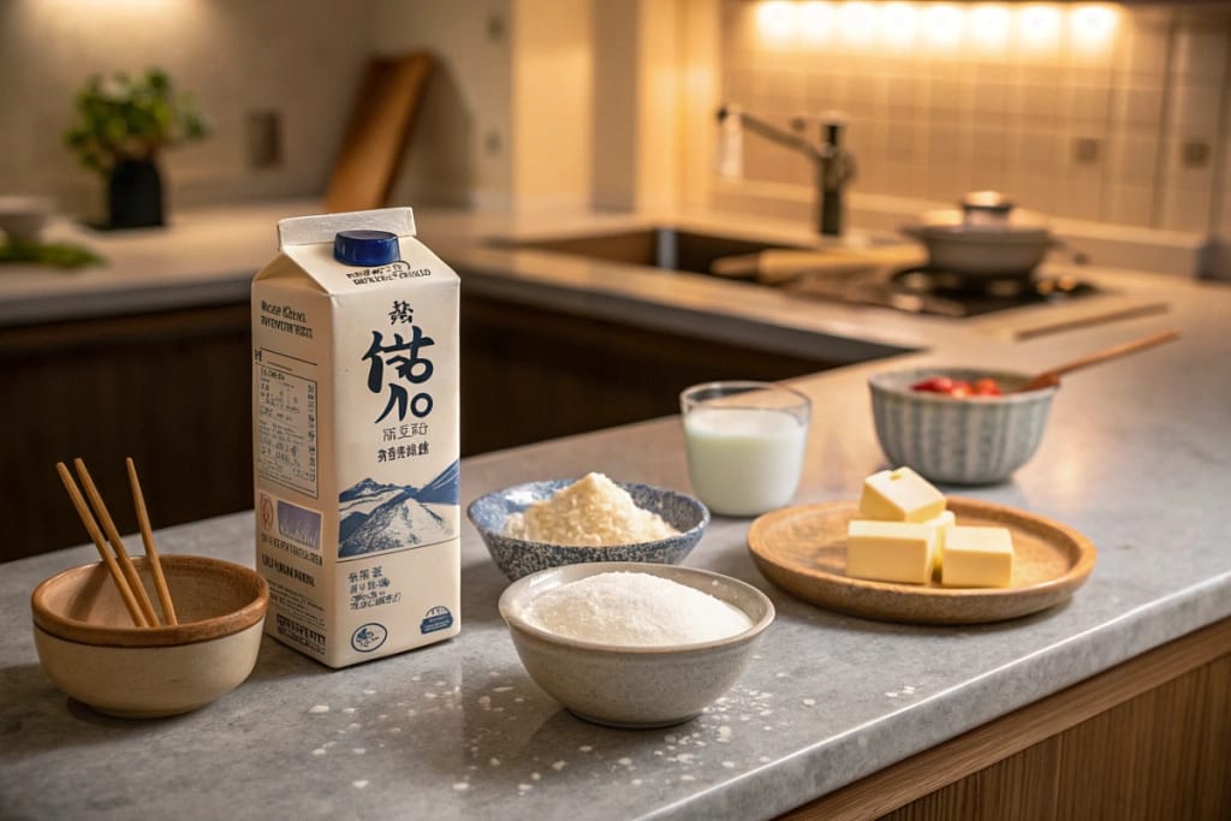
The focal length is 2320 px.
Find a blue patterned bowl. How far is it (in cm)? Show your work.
Pixel: (560, 555)
Edge pixels: (476, 528), (708, 523)
Size in the image = √((708 − 476)² + (528 − 523)²) = 232 px
Actual size ≈ 13.9 cm
Depth = focal length × actual size / size in the image = 2320 × 13.9 / 232 = 139.0 cm
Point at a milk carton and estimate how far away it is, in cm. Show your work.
Pixel: (356, 438)
Edge pixels: (352, 215), (363, 659)
Size in the image = √((363 − 352)² + (659 − 215)²) = 444 px
Actual size ≈ 24.0 cm
Depth = focal length × actual size / size in the image = 2320 × 24.0 / 444 = 125.4 cm
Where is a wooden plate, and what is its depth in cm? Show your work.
Pixel: (827, 583)
Edge pixels: (754, 557), (1088, 573)
Size in the image = √((1088 − 754)² + (573 − 557)²) = 334 px
Actual size ≈ 20.5 cm
Depth = focal length × actual size / size in the image = 2320 × 20.5 / 334 = 142.4 cm
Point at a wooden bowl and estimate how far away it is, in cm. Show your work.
Pixel: (152, 654)
Edge pixels: (36, 647), (262, 626)
Size in the image = √((262 − 36)² + (647 − 626)²) = 227 px
Actual size ≈ 11.7 cm
Depth = focal length × actual size / size in the image = 2320 × 11.7 / 227 = 119.6 cm
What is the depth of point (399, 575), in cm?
127.3
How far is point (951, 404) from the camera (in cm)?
164.1
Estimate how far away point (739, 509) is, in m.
1.575
